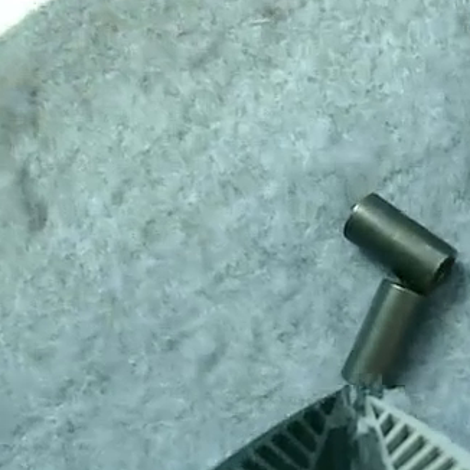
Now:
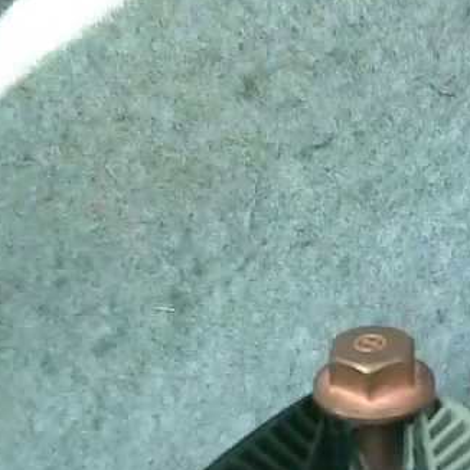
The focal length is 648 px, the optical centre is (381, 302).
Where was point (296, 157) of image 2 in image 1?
out of view
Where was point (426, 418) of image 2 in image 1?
on the gripper
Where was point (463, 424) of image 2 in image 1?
on the gripper
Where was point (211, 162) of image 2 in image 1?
out of view
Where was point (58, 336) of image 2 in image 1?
[153, 57]
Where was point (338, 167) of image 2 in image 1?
out of view
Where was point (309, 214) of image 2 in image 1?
out of view
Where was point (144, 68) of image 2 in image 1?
out of view
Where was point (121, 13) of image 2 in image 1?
out of view
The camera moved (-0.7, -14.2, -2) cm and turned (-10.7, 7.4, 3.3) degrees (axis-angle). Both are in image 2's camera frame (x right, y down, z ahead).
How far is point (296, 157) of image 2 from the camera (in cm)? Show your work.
Same point in image 1: out of view, so can't triangulate
Estimated depth ≈ 21.4 cm
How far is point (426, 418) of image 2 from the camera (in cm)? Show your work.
Same point in image 1: it moves with the camera, so can't triangulate
Estimated depth ≈ 11.1 cm
